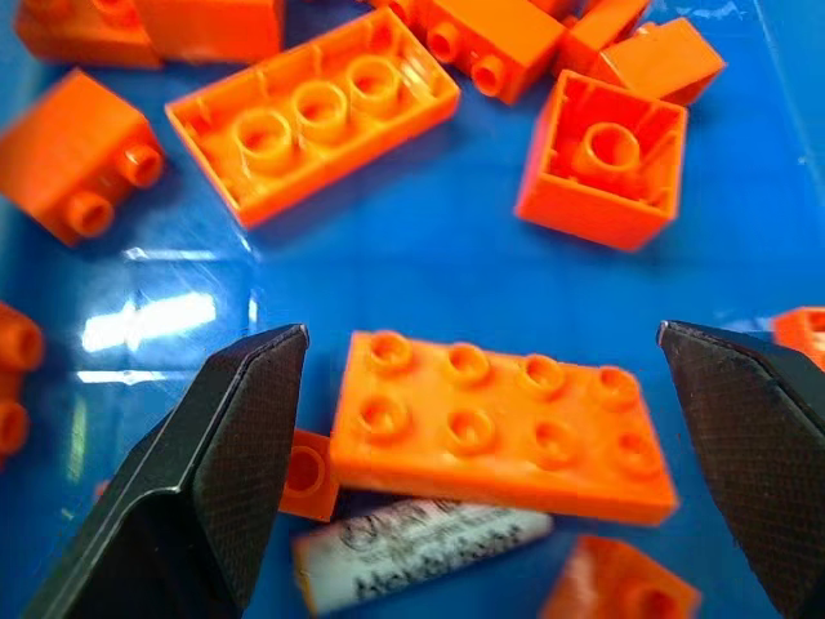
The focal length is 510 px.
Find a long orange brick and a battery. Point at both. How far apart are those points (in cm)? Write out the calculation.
Long orange brick: at (502, 427), depth: about 9.3 cm
Battery: at (420, 551), depth: about 9.2 cm
Offset in the image plane: about 2.7 cm
Depth offset = 9.3 - 9.2 = 0.1 cm
Total distance = sqrt(offset in the image plane^2 + depth offset^2) = sqrt(2.7^2 + 0.1^2) = 2.7 cm
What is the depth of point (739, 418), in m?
0.08
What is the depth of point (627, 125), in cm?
12.2
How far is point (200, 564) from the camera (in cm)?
6.3
